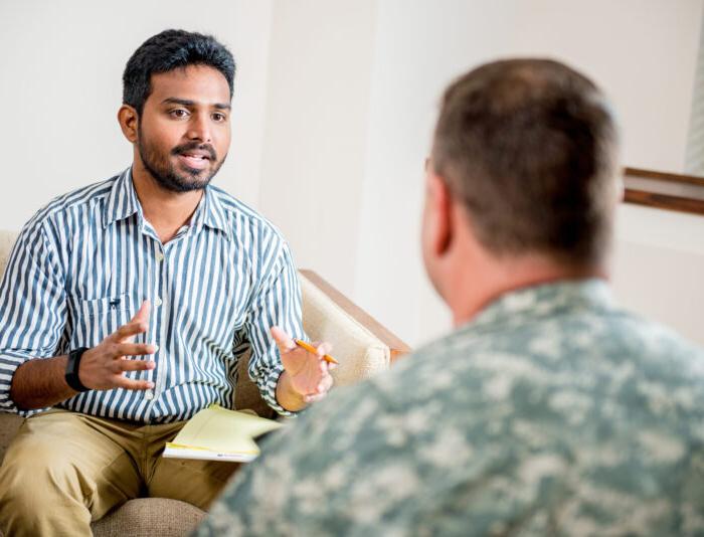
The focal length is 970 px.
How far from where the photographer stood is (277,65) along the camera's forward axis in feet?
10.3

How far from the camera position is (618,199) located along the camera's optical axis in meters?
0.89

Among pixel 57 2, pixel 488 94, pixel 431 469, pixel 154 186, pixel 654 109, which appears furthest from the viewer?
pixel 654 109

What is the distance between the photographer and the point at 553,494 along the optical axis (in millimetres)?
709

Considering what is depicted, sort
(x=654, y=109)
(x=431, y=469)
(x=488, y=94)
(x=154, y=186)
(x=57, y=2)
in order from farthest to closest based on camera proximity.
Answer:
(x=654, y=109)
(x=57, y=2)
(x=154, y=186)
(x=488, y=94)
(x=431, y=469)

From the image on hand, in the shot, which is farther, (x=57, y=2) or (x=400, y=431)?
(x=57, y=2)

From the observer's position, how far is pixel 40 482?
1644mm

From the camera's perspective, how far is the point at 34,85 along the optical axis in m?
2.67

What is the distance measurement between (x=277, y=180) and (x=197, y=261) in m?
1.23

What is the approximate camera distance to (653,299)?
2814 mm

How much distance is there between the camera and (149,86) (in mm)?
2021

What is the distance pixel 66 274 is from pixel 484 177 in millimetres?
1271

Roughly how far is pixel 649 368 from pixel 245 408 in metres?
1.56

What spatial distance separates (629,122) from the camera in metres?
3.23

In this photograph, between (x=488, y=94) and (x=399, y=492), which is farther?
(x=488, y=94)

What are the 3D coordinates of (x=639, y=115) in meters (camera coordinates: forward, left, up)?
(3.21, -0.95, 0.51)

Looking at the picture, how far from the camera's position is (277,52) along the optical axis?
314 centimetres

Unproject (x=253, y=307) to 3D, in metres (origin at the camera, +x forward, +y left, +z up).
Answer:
(2.05, 0.21, -0.08)

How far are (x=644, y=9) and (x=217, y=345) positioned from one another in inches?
78.8

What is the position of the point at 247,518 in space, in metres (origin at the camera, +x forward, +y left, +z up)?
(0.79, 0.09, -0.21)

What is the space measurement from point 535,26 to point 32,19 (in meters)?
1.73

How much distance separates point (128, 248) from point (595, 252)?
131cm

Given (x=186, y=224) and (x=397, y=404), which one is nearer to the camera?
(x=397, y=404)
